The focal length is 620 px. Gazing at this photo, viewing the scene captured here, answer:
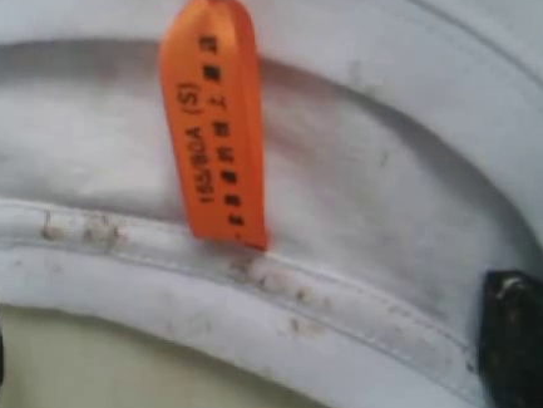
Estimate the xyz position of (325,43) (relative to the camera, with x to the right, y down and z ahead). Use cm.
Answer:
(0.9, -2.7, 10.3)

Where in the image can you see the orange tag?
[216, 129]

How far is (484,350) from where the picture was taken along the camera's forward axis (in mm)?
124

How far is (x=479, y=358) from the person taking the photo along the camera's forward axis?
0.126 m

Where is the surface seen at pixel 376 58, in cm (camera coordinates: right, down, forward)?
(1.8, -2.4, 10.3)

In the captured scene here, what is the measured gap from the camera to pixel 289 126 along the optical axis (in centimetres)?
11.4

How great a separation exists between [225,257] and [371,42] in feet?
0.168

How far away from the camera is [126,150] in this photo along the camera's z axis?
0.118 meters

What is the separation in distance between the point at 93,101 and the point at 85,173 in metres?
0.014

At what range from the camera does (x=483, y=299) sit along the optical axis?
12.2cm

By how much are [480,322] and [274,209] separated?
0.148ft

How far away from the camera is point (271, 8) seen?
0.333 feet

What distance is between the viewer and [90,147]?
0.118 metres

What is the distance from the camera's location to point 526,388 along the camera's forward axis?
10.9cm
